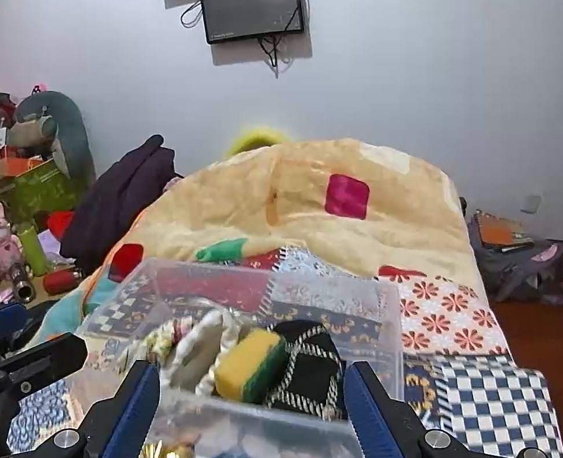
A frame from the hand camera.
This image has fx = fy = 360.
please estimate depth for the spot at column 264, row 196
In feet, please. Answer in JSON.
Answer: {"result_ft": 2.4}
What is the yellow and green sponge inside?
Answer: A clear plastic container
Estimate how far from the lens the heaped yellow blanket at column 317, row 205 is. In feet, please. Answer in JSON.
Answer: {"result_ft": 2.3}
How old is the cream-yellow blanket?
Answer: The photo can't show how old the blanket is.
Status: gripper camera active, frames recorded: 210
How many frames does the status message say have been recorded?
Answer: The status message says 210 frames have been recorded.
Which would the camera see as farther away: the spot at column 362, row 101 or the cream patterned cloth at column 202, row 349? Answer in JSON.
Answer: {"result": "spot at column 362, row 101"}
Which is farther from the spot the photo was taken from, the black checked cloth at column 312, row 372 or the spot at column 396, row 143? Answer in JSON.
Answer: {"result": "spot at column 396, row 143"}
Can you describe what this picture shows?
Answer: A gripper's jaws are in front of a clear plastic container holding a sponge and cloths, on a bed-like surface covered with patterned fabric, with a cream-yellow blanket heaped behind it and a dark screen on the wall.
